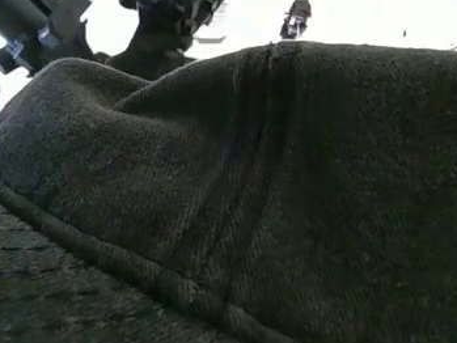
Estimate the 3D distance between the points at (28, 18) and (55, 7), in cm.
6.4
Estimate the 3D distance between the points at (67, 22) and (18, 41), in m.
0.078
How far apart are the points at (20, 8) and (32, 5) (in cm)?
1.3
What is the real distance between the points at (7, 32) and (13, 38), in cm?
0.9
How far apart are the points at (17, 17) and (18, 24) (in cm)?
0.6
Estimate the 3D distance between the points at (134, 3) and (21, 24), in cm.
15.2
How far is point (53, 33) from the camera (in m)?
0.390
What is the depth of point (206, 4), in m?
0.516
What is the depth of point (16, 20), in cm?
43.3
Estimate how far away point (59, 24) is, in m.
0.389
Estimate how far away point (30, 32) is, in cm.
44.1
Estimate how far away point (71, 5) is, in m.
0.397
